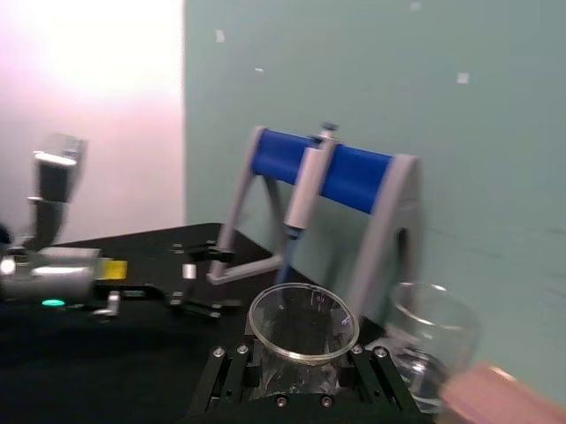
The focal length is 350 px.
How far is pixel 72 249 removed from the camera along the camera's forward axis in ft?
1.16

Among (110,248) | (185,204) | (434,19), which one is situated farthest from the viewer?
(185,204)

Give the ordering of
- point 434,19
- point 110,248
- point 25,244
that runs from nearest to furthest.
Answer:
point 25,244 → point 434,19 → point 110,248

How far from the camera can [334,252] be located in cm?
60.4

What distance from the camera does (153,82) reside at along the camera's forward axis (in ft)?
3.23

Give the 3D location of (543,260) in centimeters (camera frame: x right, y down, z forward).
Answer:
(26.9, 4.9, 35.4)

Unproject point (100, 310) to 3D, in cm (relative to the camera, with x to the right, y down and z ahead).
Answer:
(-17.5, 9.5, 33.5)

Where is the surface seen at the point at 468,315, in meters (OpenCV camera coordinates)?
(0.215, 0.119, 0.396)

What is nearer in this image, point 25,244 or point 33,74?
point 25,244

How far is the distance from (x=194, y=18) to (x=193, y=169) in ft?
1.36

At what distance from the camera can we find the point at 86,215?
3.249ft

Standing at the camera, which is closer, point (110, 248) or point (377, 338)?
point (377, 338)

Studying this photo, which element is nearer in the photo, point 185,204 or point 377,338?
point 377,338

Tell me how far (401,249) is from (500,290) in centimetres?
11.5

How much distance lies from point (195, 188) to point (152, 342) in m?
0.65

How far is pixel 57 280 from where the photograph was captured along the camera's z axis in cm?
32.9

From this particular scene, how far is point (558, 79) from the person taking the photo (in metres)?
0.33

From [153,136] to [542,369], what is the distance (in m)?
1.01

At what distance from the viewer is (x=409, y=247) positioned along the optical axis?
0.41 meters

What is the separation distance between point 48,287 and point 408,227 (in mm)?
374

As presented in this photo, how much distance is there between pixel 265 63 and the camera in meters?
0.70

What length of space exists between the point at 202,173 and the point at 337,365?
90.7 centimetres

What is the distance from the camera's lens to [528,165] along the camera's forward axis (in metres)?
0.35
